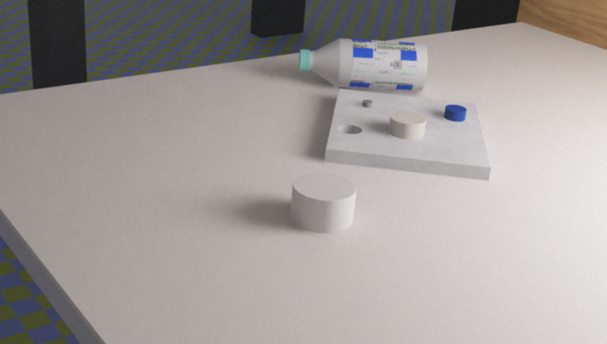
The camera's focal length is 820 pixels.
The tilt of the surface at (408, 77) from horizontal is 82 deg.
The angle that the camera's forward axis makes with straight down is 65 deg.
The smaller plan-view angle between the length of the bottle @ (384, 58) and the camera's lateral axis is 3 deg.
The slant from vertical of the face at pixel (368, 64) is 16 deg.
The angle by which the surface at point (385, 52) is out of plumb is 49 deg.
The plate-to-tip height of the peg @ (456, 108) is 1.3 cm.
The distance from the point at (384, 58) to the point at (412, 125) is 19.9 cm.
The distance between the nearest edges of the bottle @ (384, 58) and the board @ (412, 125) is 3.0 cm.
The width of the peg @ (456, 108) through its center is 2.6 cm.
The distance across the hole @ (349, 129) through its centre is 2.9 cm.
